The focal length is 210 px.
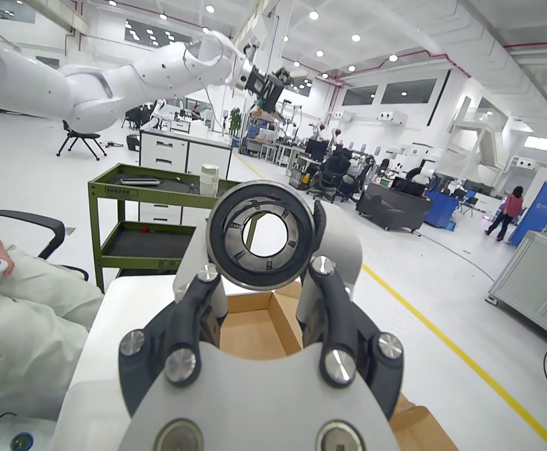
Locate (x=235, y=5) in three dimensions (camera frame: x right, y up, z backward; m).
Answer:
(-0.965, 5.561, -4.931)

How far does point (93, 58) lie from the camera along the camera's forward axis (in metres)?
5.974

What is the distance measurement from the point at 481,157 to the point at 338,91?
16.309ft

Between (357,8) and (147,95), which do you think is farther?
(357,8)

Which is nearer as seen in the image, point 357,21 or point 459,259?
point 459,259

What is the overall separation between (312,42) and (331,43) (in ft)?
1.881

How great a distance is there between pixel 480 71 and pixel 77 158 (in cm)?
819.3

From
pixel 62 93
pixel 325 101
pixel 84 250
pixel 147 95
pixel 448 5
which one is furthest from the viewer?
pixel 325 101

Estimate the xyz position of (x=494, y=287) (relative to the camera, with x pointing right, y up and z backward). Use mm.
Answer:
(2430, -689, -2209)

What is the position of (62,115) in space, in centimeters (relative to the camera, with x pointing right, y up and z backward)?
(-42.7, 22.1, -39.0)

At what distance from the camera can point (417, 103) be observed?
610.4cm

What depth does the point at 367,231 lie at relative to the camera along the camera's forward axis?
340.1 cm

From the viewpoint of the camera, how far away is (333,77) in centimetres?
711.0

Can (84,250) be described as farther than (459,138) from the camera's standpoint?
No

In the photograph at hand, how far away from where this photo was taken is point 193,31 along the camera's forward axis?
645.5cm

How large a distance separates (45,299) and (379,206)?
4219 mm

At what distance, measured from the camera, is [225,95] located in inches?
248.02

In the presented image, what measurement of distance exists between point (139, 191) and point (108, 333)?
509 millimetres

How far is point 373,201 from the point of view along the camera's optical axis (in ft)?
13.102

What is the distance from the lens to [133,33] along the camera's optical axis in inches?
237.54

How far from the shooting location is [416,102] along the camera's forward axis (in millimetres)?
6134

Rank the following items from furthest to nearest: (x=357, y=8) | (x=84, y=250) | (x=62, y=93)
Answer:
1. (x=357, y=8)
2. (x=84, y=250)
3. (x=62, y=93)

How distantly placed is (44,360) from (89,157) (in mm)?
4228
